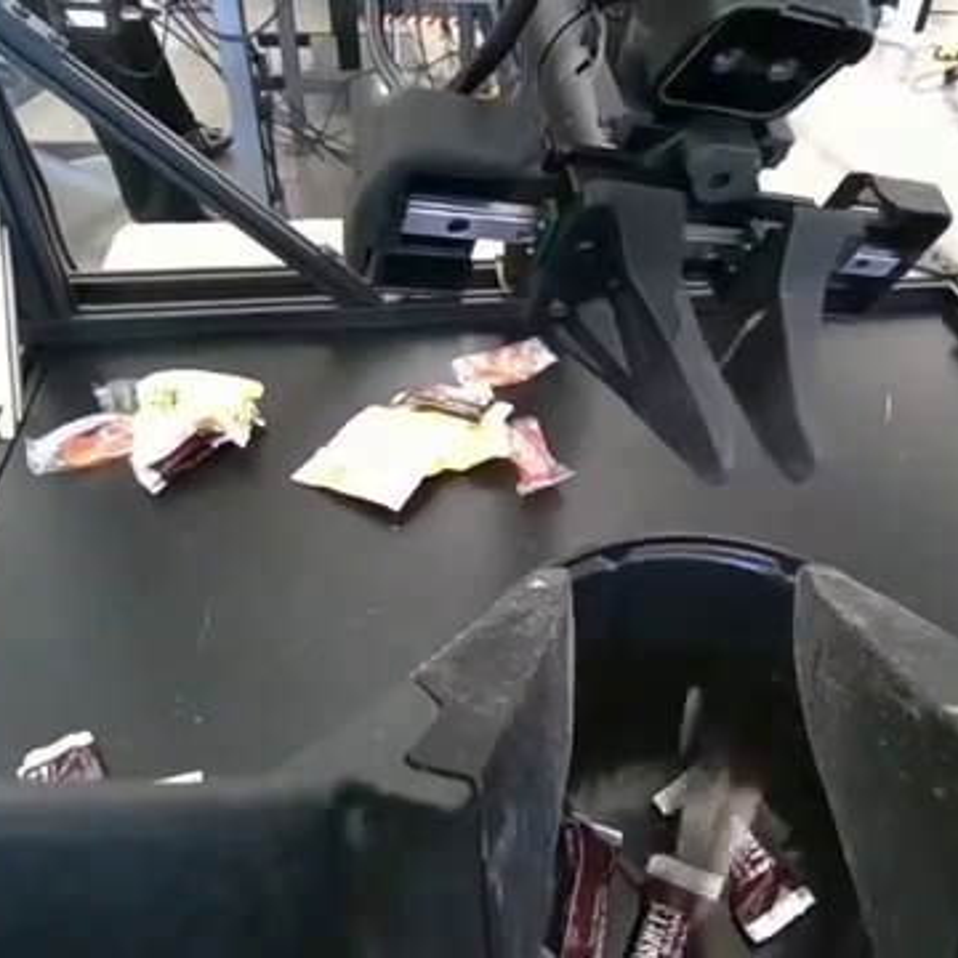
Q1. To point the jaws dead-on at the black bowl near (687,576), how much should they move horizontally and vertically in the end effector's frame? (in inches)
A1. Shift 1.0 inches to the right and 4.1 inches down.

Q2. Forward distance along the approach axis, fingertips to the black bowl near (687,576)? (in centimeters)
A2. That'd be 21.5 centimeters.

